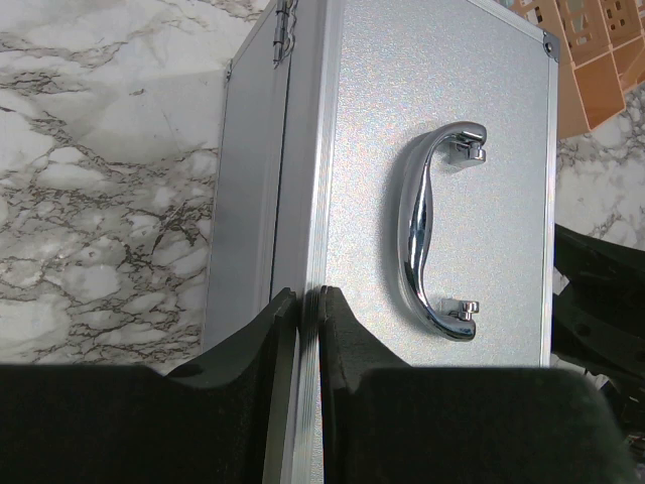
Of the two, point x=416, y=232 and point x=250, y=409, the farther is point x=416, y=232.
Point x=23, y=211 sits 23.2 cm from the camera.
Between point x=582, y=69 and point x=250, y=409, the distance is 51.5 cm.
The direct distance between point x=479, y=108 and point x=329, y=365 works out to 16.2 cm.
In this image, the depth of point x=616, y=101 is roughly 41.7 cm.
Relative to the camera, point x=329, y=365 sits at a depth of 8.2 cm.
